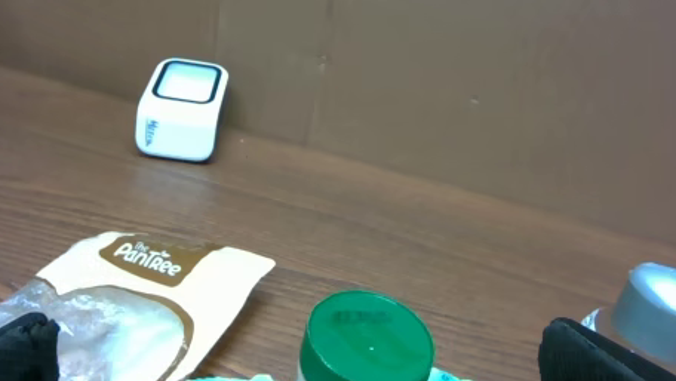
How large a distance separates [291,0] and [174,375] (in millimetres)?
458

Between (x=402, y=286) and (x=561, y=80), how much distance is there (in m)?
0.31

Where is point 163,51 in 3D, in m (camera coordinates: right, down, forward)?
(-0.244, -0.195, 0.648)

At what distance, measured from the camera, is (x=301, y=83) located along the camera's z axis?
24.32 inches

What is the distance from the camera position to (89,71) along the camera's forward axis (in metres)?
0.69

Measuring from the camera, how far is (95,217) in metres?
0.42

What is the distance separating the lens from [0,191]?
42.7cm

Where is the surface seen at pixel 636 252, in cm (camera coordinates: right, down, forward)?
(33.2, 6.9, 55.8)

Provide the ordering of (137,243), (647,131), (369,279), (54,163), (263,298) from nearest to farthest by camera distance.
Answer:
(137,243)
(263,298)
(369,279)
(54,163)
(647,131)

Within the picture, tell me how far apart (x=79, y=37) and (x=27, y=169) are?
296 millimetres

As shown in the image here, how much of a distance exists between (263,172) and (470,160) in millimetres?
257

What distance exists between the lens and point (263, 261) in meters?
0.36

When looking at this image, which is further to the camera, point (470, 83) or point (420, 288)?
point (470, 83)

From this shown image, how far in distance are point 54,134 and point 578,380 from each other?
60.1 cm

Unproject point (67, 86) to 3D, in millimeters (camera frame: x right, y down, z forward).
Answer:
(-403, -154, 684)

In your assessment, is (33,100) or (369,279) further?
(33,100)

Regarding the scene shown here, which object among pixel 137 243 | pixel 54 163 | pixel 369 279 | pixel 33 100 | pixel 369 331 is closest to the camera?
pixel 369 331

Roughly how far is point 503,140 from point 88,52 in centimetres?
59.3

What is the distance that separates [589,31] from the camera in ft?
1.70

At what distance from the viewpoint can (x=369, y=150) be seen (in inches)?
24.97

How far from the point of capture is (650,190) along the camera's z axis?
0.57 meters

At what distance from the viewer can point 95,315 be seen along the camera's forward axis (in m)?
0.28

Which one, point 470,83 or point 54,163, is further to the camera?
point 470,83
